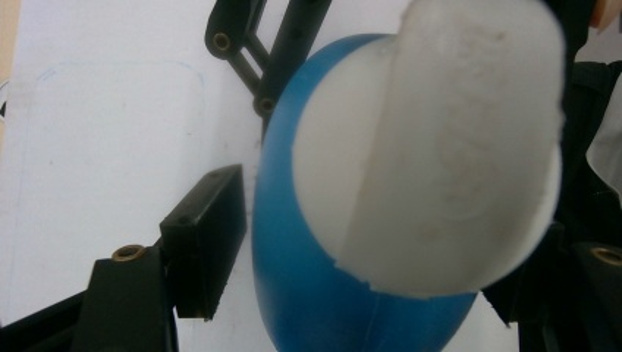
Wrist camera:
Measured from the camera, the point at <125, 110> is 32 centimeters away.
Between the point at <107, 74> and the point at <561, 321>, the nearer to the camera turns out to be the point at <561, 321>.
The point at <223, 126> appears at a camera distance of 32 centimeters.
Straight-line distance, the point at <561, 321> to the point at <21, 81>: 46 centimeters.
